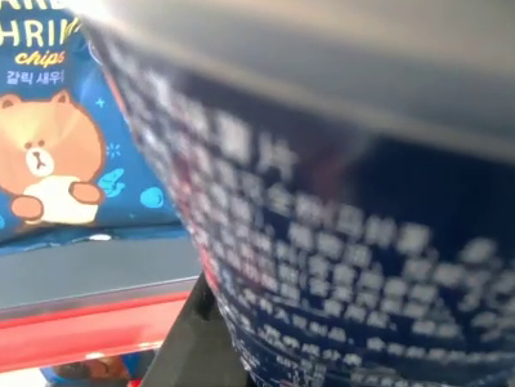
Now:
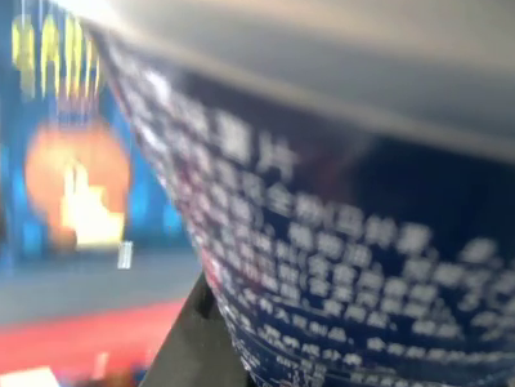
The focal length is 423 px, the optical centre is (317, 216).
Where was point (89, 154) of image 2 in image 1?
[55, 132]
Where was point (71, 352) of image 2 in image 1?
[43, 352]
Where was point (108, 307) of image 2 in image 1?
[84, 301]
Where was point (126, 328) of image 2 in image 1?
[104, 324]
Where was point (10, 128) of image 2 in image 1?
out of view
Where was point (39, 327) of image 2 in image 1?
[6, 324]
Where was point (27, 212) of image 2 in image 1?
out of view
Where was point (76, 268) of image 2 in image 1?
[48, 258]
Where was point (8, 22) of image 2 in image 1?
out of view
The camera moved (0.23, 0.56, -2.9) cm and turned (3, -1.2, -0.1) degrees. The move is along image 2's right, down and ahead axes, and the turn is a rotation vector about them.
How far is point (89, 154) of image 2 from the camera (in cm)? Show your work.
Match in image 1: (55, 132)
Lens distortion: small
With the camera's turn undone = (55, 132) rotated by (-3, 1.2, 0.1) degrees = (69, 155)
Shift in x = 69 − 89 = -20 px
Pixels from centre = 69 − 317 = -248 px
Depth = (focal length × move right − pixels from centre × move ahead) / shift = (423 × 0.23 − (-248) × (-2.9)) / (-20) = (97.29 − 719.2) / (-20) = -621.91 / (-20) = 31.1 cm
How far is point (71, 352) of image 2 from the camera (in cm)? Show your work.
Match in image 1: (43, 352)
Lens distortion: small
With the camera's turn undone = (43, 352) rotated by (-3, 1.2, 0.1) degrees = (50, 374)
Shift in y = 374 − 352 = 22 px
Pixels from centre = 374 − 216 = 158 px
Depth = (focal length × move down − pixels from centre × move ahead) / shift = (423 × 0.56 − 158 × (-2.9)) / 22 = (236.88 − (-458.2)) / 22 = 695.08 / 22 = 31.6 cm
